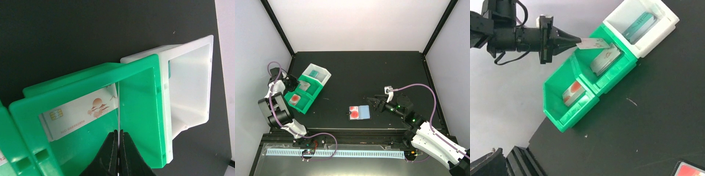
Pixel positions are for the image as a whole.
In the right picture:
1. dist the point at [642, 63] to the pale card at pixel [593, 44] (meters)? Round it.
0.14 meters
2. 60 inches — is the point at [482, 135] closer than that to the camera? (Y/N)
Y
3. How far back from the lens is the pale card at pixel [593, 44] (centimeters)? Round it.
61 centimeters
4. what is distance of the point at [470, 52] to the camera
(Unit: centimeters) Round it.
68 centimeters
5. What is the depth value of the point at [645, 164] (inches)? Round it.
14 inches
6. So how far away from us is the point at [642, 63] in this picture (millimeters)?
529 millimeters
